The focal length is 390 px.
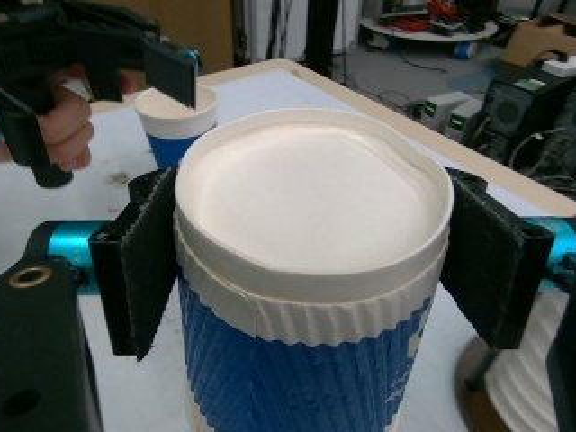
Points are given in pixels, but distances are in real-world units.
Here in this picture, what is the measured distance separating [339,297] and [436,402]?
0.733 feet

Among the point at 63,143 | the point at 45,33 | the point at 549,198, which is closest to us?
the point at 45,33

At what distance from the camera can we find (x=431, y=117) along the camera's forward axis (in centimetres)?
182.9

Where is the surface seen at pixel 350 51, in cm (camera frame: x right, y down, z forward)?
(42.3, -113.0, 269.3)

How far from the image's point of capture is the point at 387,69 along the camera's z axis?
8.187 ft

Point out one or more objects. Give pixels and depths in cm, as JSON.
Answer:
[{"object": "blue cup", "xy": [175, 123], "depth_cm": 34.6}]

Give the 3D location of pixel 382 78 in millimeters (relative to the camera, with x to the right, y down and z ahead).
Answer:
(567, -831, 2377)

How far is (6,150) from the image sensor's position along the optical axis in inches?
9.29

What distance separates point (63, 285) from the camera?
0.064m

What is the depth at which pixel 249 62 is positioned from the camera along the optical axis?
2.036 meters

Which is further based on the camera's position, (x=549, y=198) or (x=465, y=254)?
(x=549, y=198)

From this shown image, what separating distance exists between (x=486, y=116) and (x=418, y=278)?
1668 millimetres

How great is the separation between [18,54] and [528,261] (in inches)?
9.02

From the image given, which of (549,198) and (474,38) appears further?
(474,38)

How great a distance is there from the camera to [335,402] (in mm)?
84

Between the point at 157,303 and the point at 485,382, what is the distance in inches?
9.09

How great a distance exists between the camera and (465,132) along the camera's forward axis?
164.9 cm

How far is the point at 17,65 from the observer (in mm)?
188
